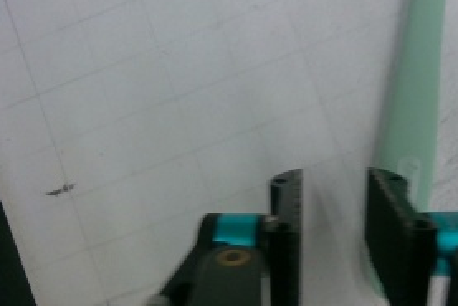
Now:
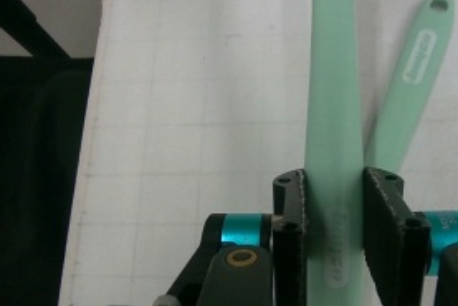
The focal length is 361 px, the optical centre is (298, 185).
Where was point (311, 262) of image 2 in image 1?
moved
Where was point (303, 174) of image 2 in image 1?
on the gripper
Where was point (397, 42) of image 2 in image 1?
out of view
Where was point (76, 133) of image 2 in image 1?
out of view
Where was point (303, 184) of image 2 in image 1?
on the gripper
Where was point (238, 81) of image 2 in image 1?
out of view
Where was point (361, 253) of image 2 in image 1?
on the gripper
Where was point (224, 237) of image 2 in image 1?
on the gripper
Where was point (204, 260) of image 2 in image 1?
on the gripper
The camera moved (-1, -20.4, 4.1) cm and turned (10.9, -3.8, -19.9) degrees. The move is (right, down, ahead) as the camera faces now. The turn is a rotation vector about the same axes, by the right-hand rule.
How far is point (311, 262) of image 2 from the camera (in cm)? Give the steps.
Match in image 1: it moved, so can't triangulate
Depth: about 9.0 cm
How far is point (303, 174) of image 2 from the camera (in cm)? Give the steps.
Match in image 1: it moves with the camera, so can't triangulate
Depth: about 9.4 cm
